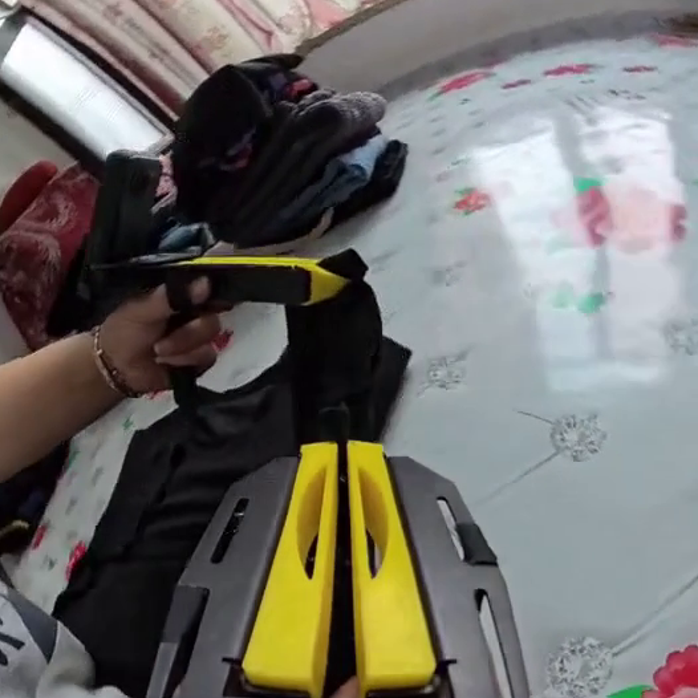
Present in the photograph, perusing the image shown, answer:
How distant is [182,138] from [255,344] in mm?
515

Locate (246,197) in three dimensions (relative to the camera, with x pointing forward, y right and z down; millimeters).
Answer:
(849, -230, -366)

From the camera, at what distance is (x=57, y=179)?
1.594 metres

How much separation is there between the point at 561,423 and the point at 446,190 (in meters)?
0.547

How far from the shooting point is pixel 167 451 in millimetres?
570

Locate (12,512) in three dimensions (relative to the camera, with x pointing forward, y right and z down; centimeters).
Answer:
(77.7, -104.1, 42.3)

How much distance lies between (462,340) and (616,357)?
0.163 m

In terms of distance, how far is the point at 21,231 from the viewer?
1405 mm

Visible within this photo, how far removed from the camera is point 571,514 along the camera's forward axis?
23.0 centimetres

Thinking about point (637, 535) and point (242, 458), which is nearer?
point (637, 535)

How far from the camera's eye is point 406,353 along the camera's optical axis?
423 mm

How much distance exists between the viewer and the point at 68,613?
0.418m

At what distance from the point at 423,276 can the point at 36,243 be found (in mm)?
1880

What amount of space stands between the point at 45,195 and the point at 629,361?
2346 millimetres

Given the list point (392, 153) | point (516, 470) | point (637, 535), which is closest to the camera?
point (637, 535)

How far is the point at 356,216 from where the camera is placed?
82.4 cm

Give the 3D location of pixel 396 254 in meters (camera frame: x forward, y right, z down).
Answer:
(0.618, 0.077, -0.157)

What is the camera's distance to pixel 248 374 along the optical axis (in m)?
0.621

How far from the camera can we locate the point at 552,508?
23.9 cm

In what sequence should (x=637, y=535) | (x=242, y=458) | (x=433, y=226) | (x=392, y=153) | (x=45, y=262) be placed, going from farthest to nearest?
1. (x=45, y=262)
2. (x=392, y=153)
3. (x=433, y=226)
4. (x=242, y=458)
5. (x=637, y=535)

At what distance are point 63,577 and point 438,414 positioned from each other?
33.95 inches

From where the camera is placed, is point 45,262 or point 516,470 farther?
point 45,262

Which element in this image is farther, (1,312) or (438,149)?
(1,312)
